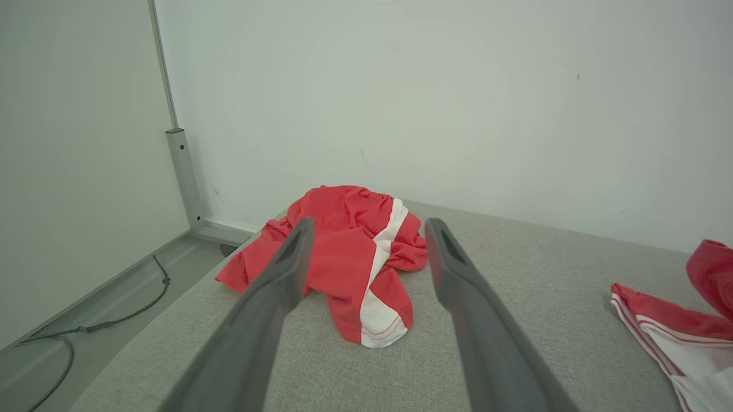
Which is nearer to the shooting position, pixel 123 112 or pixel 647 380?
pixel 647 380

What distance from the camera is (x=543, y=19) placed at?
0.46 metres

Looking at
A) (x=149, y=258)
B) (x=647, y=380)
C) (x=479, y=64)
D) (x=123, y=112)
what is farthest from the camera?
(x=149, y=258)

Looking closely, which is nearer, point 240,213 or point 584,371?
point 584,371

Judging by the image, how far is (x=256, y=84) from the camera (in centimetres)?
64.6

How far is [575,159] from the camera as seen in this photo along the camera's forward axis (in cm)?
53.5

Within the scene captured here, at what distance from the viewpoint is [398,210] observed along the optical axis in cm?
34.6

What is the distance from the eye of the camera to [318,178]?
0.70 m

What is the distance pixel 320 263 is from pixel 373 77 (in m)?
0.44

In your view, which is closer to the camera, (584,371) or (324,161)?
(584,371)

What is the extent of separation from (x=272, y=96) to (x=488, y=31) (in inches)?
18.31

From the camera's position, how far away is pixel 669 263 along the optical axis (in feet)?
1.18

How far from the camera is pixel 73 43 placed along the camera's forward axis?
46.1 cm

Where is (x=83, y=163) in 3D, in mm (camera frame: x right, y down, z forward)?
(-542, -66, 520)

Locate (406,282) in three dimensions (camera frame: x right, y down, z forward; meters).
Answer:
(0.043, 0.088, 0.293)

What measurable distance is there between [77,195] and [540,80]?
0.90 meters

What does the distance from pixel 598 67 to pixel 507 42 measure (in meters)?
0.16

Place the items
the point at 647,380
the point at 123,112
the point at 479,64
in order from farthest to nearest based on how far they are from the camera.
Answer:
the point at 123,112 → the point at 479,64 → the point at 647,380

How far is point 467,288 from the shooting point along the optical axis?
7.4 centimetres

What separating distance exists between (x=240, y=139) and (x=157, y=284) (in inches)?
17.38

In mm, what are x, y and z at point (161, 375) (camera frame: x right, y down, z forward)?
(-160, 139, 213)

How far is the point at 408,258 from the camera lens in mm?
297

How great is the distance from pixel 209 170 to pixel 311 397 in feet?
2.45
